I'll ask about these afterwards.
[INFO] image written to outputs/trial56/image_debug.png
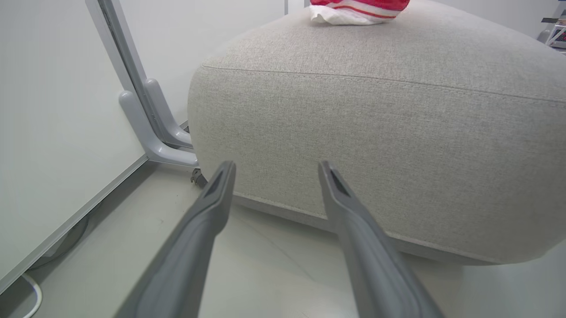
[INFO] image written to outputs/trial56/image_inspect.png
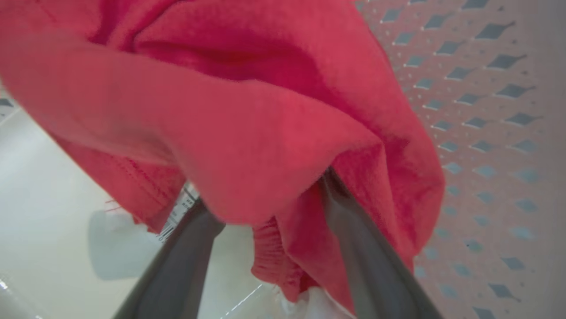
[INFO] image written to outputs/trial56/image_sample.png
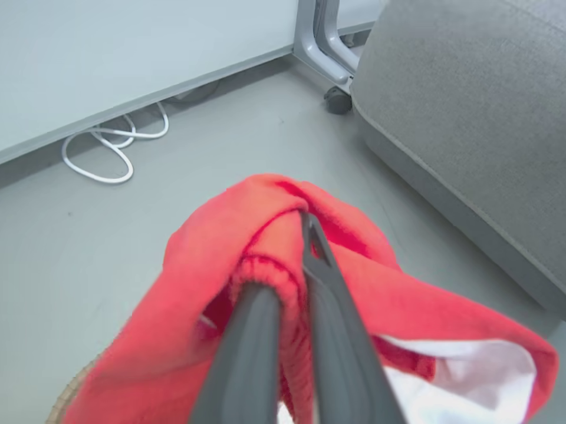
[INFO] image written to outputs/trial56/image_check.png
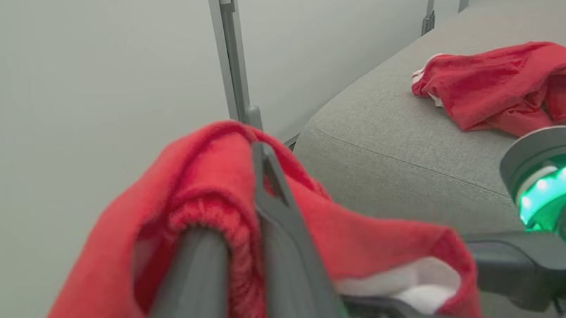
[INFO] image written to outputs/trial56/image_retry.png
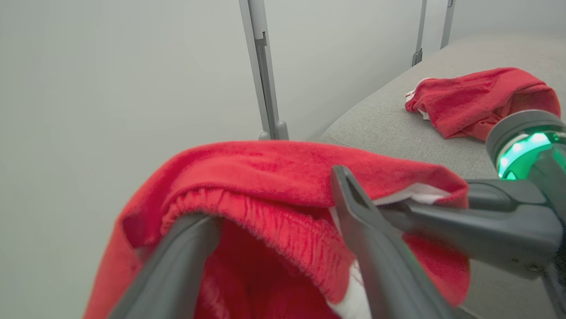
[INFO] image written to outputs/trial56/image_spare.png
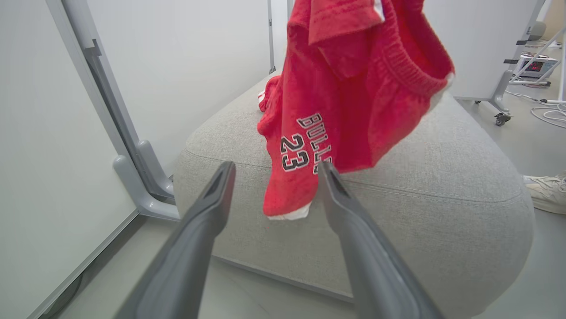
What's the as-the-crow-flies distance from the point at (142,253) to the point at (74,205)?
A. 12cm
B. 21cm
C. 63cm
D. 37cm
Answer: B
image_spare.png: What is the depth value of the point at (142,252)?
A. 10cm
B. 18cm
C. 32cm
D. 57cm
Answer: D
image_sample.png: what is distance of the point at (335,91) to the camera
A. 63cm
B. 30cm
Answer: A
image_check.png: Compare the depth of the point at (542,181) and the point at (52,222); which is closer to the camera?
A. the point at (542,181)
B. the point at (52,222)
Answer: A
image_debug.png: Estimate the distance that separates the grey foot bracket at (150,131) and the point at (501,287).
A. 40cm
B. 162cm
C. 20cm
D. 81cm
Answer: D
